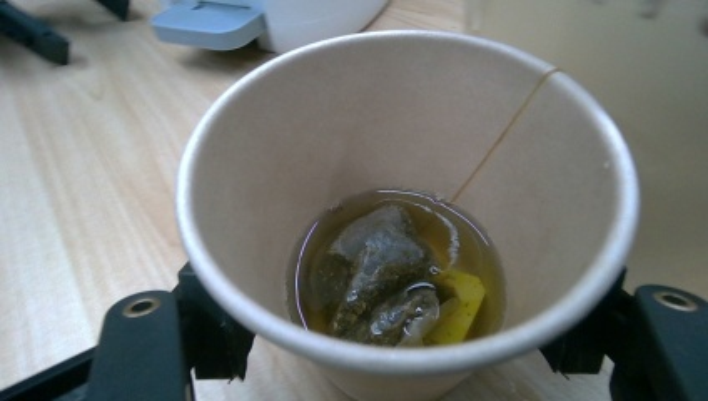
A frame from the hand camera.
Which sits in front relative to the camera, the point at (24, 375) or the point at (176, 20)? Answer: The point at (24, 375)
What is the direct line distance between the point at (209, 340) and the point at (192, 34)? Round it. Spell it out. Answer: Twenty centimetres
Now find how far the point at (301, 166) is from the point at (278, 371). Round it. Spell it out. Answer: Seven centimetres
